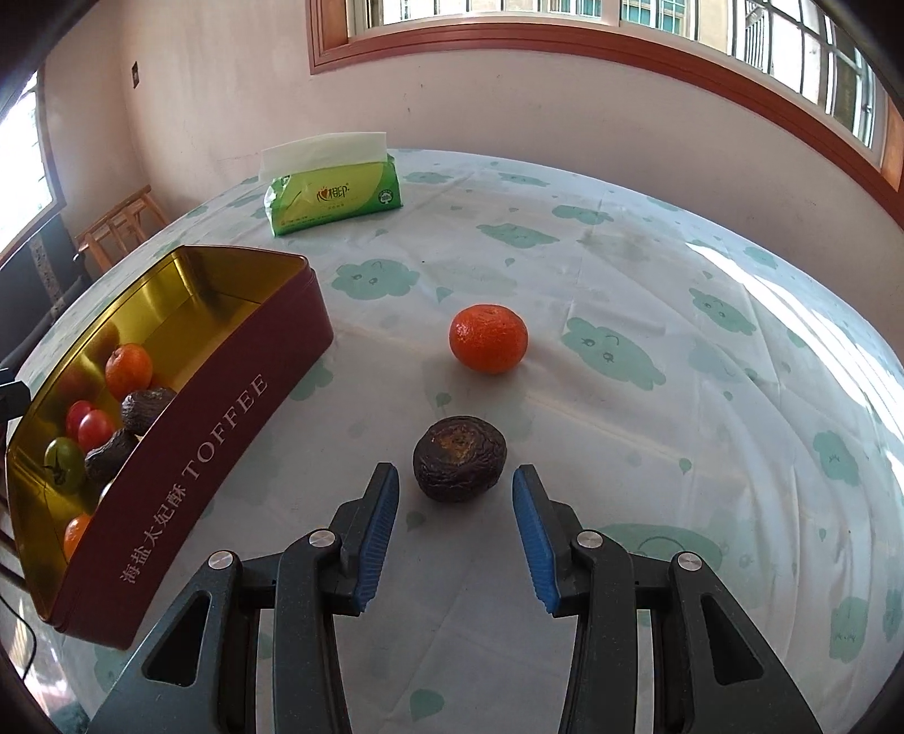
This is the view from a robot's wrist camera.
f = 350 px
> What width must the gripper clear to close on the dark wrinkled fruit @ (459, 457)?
It measures about 3.4 centimeters.
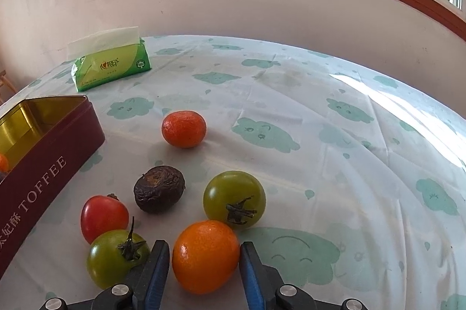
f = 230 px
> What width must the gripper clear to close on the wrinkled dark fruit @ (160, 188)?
It measures about 3.6 centimeters.
